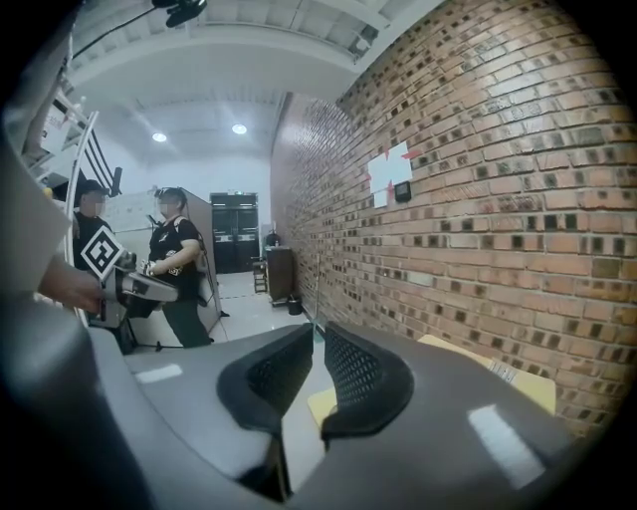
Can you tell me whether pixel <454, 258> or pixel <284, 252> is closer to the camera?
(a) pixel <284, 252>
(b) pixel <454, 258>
(b) pixel <454, 258>
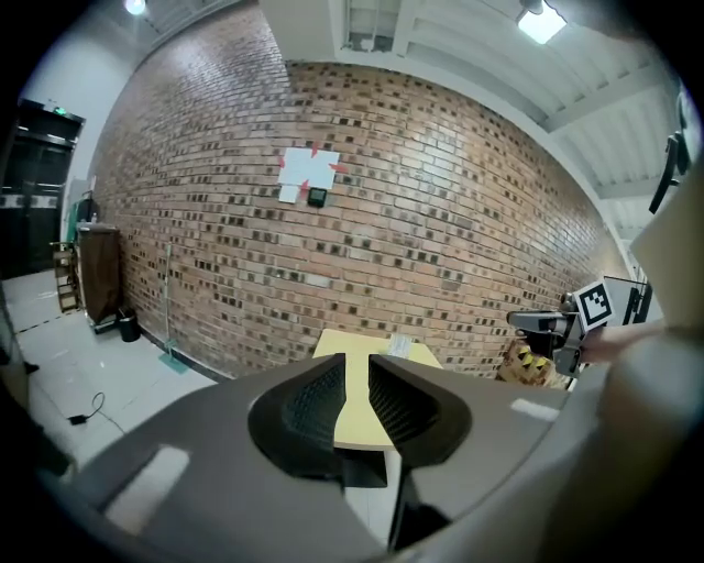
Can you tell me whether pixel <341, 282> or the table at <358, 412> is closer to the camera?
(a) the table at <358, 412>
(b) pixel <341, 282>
(a) the table at <358, 412>
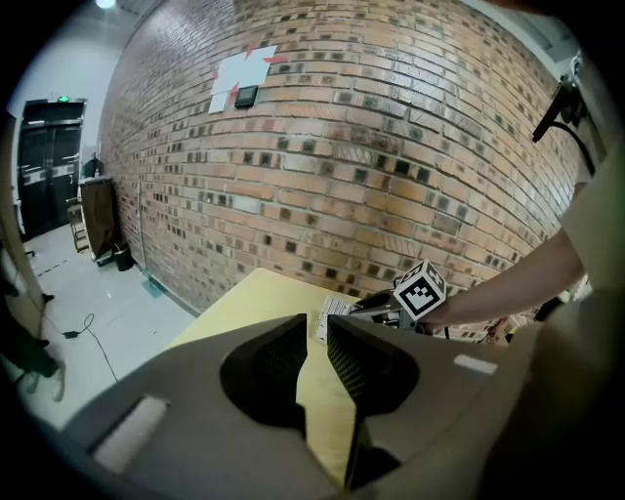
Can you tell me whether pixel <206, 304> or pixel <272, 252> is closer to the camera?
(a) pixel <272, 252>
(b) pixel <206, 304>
(a) pixel <272, 252>
